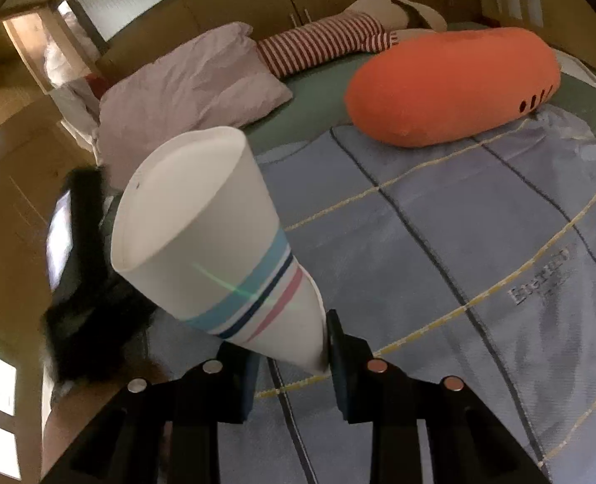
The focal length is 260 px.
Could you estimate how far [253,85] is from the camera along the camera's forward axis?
0.499 meters

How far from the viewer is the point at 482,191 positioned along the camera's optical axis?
21.5cm

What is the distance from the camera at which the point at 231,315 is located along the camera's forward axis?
6.6 cm

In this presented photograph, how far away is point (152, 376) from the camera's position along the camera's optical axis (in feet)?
0.370

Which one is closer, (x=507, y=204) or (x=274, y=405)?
(x=274, y=405)

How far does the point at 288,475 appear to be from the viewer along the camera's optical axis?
134 mm

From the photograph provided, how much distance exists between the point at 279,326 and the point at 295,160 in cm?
30.5

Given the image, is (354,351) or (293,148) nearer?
(354,351)

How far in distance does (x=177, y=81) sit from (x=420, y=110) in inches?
22.36

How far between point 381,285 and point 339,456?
0.464 ft

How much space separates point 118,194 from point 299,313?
0.737m

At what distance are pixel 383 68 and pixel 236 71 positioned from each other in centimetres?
43.5

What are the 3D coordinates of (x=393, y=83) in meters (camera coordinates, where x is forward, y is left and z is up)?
(0.220, -0.100, 0.167)

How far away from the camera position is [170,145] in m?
0.073

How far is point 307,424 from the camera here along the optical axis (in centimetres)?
15.7

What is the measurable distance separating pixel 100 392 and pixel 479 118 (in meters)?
0.403

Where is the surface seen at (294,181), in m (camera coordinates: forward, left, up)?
(0.322, 0.004, 0.078)

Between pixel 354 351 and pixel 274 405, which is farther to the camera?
pixel 274 405

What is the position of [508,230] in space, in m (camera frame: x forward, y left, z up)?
(0.182, -0.196, 0.014)

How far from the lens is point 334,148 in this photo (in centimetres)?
33.6

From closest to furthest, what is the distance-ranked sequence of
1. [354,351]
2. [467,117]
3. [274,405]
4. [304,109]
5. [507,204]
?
[354,351] → [274,405] → [507,204] → [467,117] → [304,109]

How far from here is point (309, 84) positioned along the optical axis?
0.542 m

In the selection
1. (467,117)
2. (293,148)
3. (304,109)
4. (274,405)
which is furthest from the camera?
(304,109)
